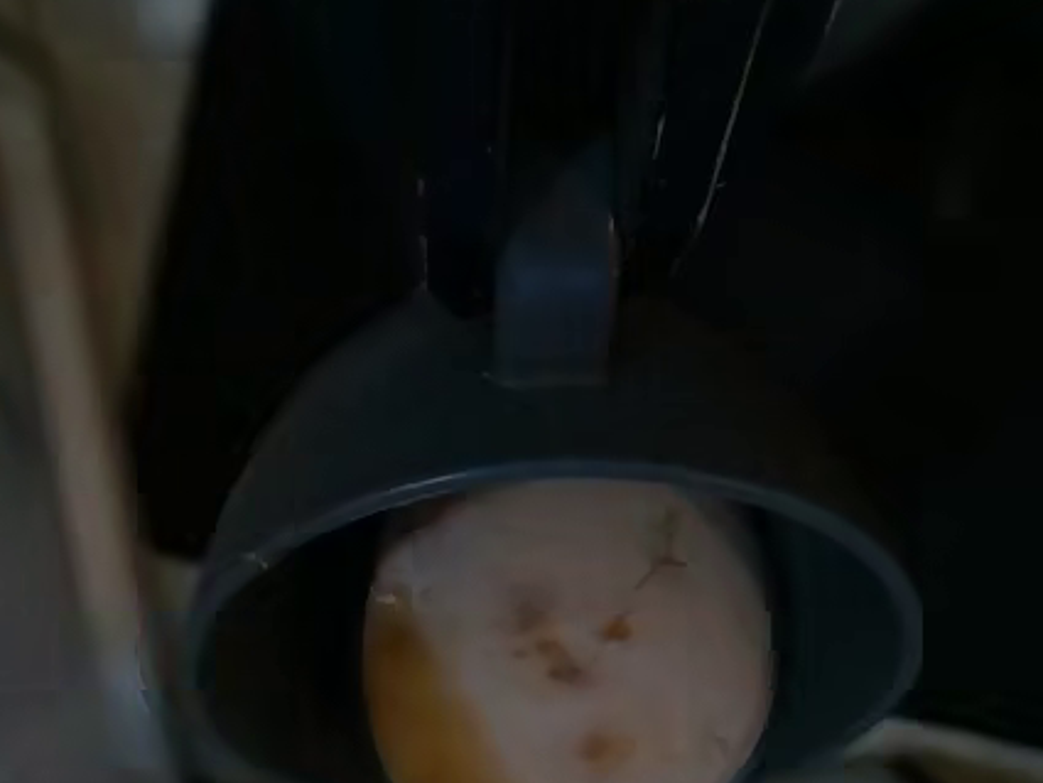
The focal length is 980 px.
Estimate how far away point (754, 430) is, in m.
0.094
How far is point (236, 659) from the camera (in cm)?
12.3
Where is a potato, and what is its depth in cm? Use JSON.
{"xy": [568, 666], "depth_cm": 10.1}
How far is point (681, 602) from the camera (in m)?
0.104
